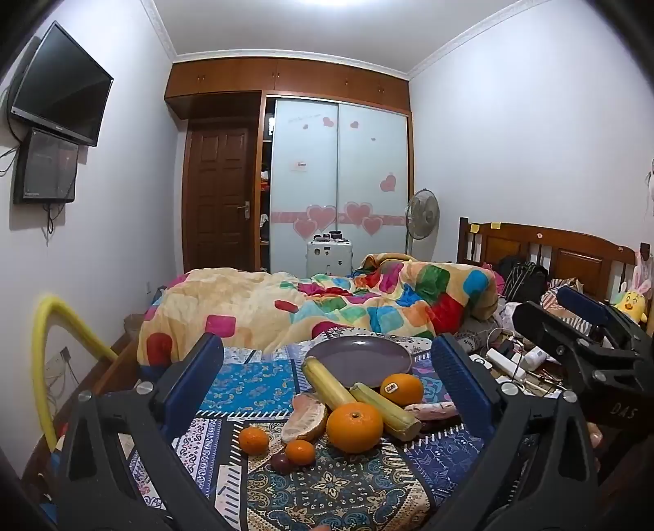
**Question:** How far is the purple plate at (360, 361) from me, looking through this camera?
**Answer:** I'd estimate 46 centimeters.

**Question:** Quick sanity check: the colourful quilt at (327, 302) more than 50 centimeters out from the camera? Yes or no?
**Answer:** yes

**Question:** Please estimate how far the dark grape at (281, 462) lies from pixel (283, 64).
**Answer:** Approximately 277 centimeters.

**Question:** Could you estimate how far the dark grape at (281, 462) is from the camera?
**Answer:** Roughly 21 centimeters.

**Question:** How far away does pixel (493, 159) sit from the point where this was shot?
**Answer:** Estimated at 138 centimeters.

**Question:** In this picture, how far from the camera is the headboard at (543, 249)?
**Answer:** Estimated at 107 centimeters.

**Question:** Looking at this photo, what's the depth of pixel (294, 244)?
**Answer:** I'd estimate 227 centimeters.

